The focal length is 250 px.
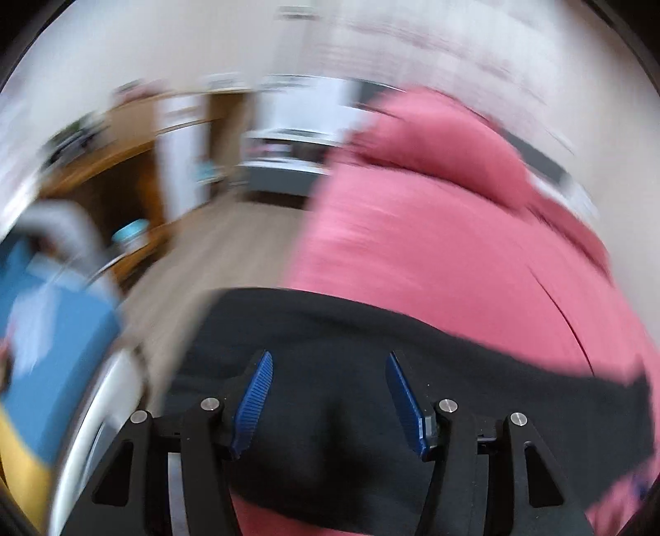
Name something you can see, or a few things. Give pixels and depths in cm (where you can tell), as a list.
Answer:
- blue chair (77,344)
- pink bed (434,246): 44.2 cm
- white cabinet (297,123): 144.0 cm
- black garment (330,385): 17.9 cm
- wooden desk (102,165)

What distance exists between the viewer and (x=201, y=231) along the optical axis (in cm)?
123.1

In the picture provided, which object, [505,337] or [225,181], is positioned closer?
[505,337]

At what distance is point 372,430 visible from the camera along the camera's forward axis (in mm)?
156

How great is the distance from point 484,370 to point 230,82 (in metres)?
2.094

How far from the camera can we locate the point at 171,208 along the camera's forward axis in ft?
3.431

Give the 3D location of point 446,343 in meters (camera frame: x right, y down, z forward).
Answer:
(0.119, 0.057, 0.232)

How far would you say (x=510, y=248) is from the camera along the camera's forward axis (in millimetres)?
523

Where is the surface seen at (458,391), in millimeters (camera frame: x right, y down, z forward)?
(124, 99, 204)

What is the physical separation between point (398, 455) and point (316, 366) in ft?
0.296

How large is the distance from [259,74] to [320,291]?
1828 millimetres

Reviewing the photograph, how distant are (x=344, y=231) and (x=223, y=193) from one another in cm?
150.3

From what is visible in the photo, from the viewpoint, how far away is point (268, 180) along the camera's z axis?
138.6 centimetres

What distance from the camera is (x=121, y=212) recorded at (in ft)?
2.843

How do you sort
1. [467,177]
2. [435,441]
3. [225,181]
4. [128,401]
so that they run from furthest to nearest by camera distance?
[225,181] → [467,177] → [128,401] → [435,441]

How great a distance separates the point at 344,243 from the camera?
0.410 meters

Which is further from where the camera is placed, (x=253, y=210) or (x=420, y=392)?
(x=253, y=210)

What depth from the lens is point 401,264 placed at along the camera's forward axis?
385 mm
